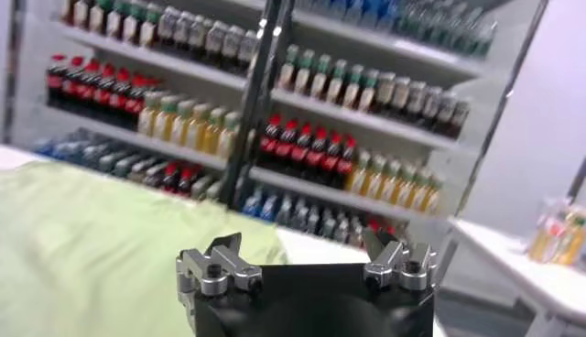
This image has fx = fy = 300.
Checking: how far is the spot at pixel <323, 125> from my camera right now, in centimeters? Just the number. 136.0
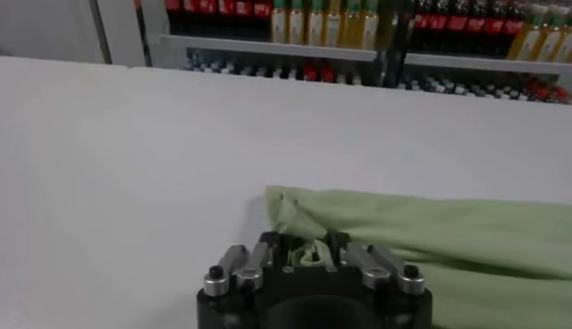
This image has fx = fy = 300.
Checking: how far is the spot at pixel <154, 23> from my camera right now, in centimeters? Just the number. 120.0
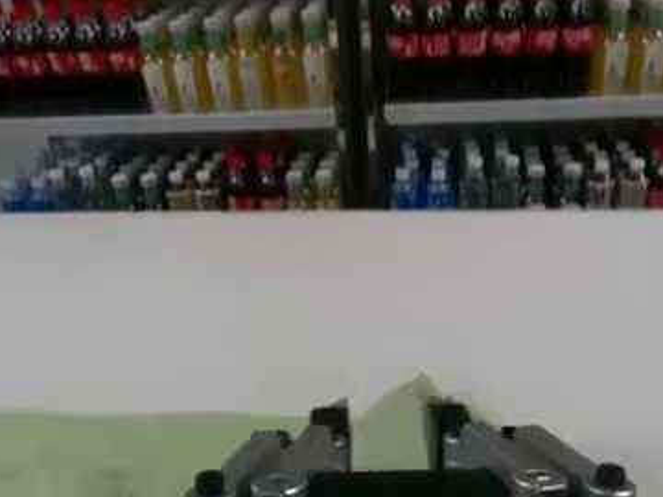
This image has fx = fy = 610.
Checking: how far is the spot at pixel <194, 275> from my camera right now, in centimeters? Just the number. 58.4
